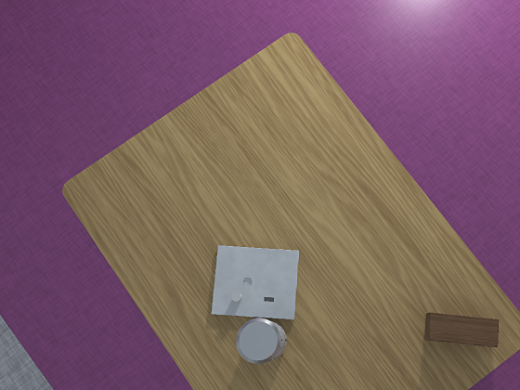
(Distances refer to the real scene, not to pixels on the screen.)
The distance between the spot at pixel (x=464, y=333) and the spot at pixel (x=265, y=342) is 27.8 cm.
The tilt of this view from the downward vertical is 16 deg.
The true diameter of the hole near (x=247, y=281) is 1.3 cm.
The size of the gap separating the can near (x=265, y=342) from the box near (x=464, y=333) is 19.2 cm.
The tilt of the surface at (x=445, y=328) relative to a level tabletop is 0 deg.
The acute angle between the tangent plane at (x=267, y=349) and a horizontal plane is 1 deg.
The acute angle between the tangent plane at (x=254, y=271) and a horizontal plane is 0 deg.
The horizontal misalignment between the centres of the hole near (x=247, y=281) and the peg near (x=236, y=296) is 2.6 cm.
